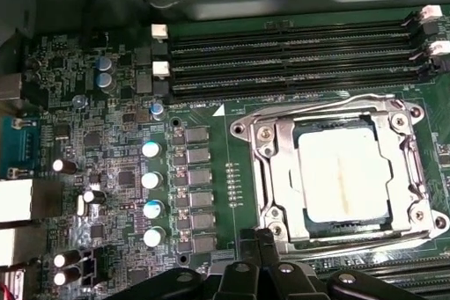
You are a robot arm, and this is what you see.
true width of the silver cpu cover at (338, 171): 8.3 centimeters
